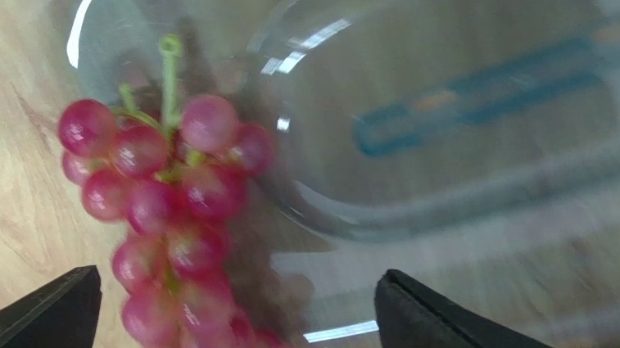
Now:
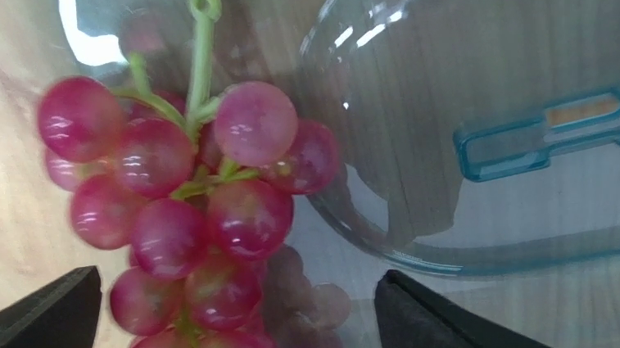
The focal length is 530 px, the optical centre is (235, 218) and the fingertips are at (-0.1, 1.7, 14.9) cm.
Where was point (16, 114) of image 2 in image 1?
[40, 139]
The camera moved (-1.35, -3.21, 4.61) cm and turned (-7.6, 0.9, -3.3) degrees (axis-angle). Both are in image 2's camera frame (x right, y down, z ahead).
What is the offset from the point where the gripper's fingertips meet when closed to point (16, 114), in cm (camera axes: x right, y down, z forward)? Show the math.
Match in image 1: (40, 139)
Lens distortion: small
With the camera's turn undone = (40, 139) rotated by (7.6, -0.9, 3.3) degrees = (31, 53)
Shift in y = 53 - 114 = -61 px
Pixels from centre = 53 - 218 = -165 px
Depth = (focal length × move down - pixels from centre × move ahead) / shift = (530 × (-3.21) - (-165) × 4.61) / (-61) = (-1701.3 - (-760.65)) / (-61) = -940.65 / (-61) = 15.4 cm
Right of the camera = (x - centre x) × depth / focal length = (16 - 235) × 15.4 / 530 = -6.4 cm
Down from the camera = (y - centre y) × depth / focal length = (114 - 218) × 15.4 / 530 = -3.0 cm
Offset = (right, down, depth) - fingertips = (-6.4, -3.0, 15.4) - (-0.1, 1.7, 14.9) = (-6.3, -4.7, 0.5) cm
Between the fingers? no
